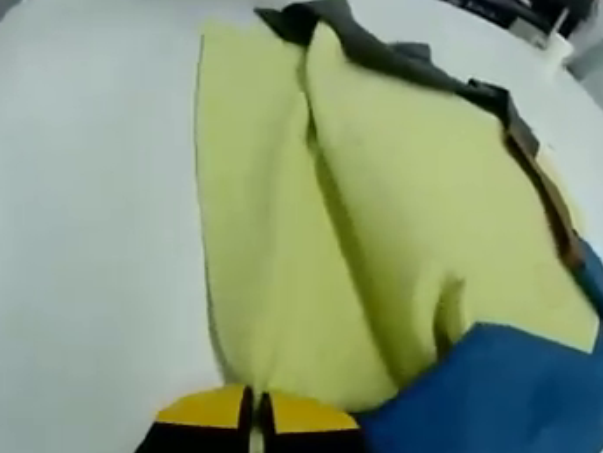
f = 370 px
- how far apart the surface at (275,277) and the surface at (320,135)
Round it.
- 10 cm
- Camera-to-surface at (158,399) range? Round it.
- 12 cm
- From the camera's viewpoint, is the surface at (320,135) closer in than the surface at (242,256)?
- no
- Tell me if the surface at (369,289) is nearer to the camera than 8 cm.
- no
- Can you tell how far the surface at (124,336) is from the camera? Round it.
- 13 cm
- What's the camera depth reading for the surface at (275,277)? Round it.
- 15 cm
